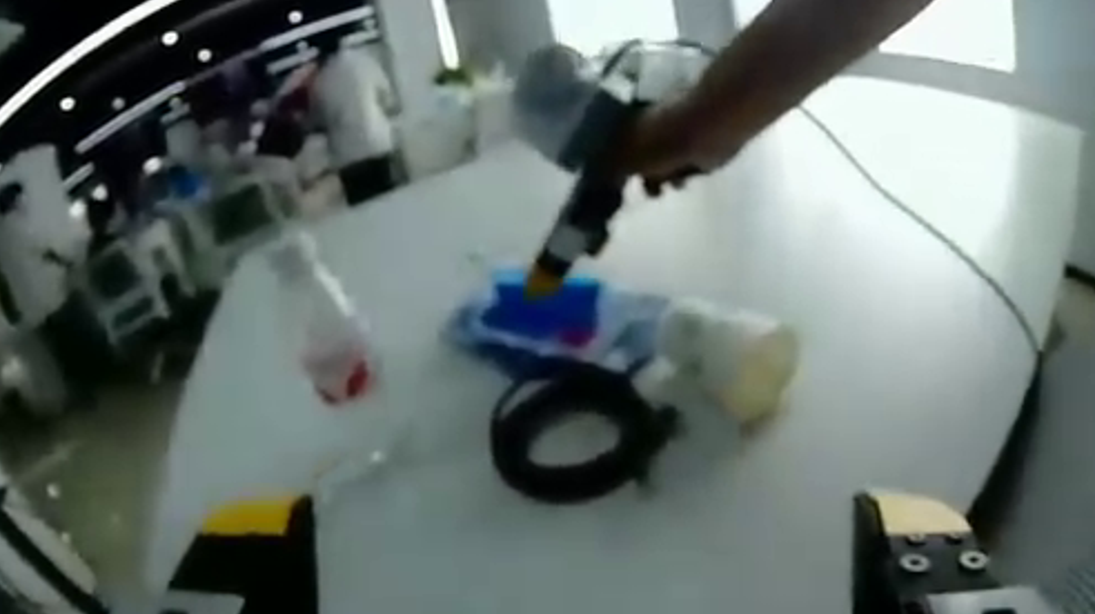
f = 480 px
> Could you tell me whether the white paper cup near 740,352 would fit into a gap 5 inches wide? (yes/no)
yes
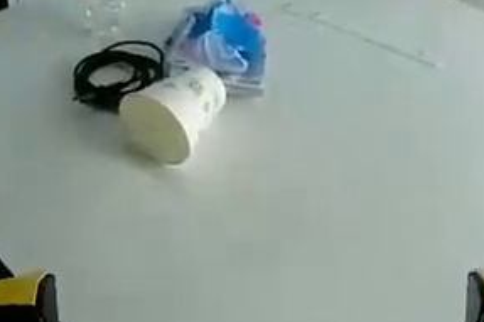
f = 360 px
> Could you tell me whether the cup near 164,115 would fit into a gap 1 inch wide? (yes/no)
no
